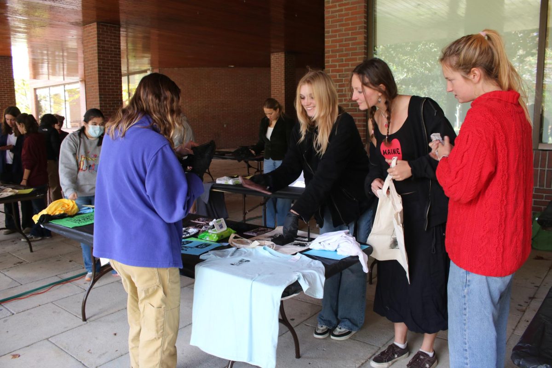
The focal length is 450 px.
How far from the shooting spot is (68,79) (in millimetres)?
26531

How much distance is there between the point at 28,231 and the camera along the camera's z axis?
6.06 m

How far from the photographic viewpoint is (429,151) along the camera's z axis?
2305 mm

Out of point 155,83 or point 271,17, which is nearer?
point 155,83

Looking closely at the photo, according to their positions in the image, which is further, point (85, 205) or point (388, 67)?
point (85, 205)

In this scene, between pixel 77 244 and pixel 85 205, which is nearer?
pixel 85 205

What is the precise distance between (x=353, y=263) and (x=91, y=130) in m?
2.85

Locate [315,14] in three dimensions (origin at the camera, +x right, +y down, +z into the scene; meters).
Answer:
(0.98, -4.19, 10.98)

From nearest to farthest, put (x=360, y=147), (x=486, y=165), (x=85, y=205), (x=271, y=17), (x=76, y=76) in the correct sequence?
(x=486, y=165) → (x=360, y=147) → (x=85, y=205) → (x=271, y=17) → (x=76, y=76)

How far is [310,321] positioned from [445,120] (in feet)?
5.83

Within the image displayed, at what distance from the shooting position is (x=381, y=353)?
2646mm

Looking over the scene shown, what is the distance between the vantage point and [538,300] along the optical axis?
363 centimetres

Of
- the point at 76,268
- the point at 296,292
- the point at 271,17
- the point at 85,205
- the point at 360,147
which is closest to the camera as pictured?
the point at 296,292

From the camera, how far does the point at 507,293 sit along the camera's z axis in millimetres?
1795

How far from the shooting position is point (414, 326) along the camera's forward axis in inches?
96.3

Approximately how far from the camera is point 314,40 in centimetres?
1426

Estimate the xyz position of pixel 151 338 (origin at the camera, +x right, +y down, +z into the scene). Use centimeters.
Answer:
(-60, 74, 212)

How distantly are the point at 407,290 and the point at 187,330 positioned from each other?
5.24 ft

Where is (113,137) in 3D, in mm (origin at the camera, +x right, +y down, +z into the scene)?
(-738, -210, 2027)

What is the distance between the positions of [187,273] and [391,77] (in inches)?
57.6

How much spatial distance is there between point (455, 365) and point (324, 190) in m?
1.11

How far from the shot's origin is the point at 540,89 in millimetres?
5637

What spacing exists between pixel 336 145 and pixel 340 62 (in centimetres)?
460
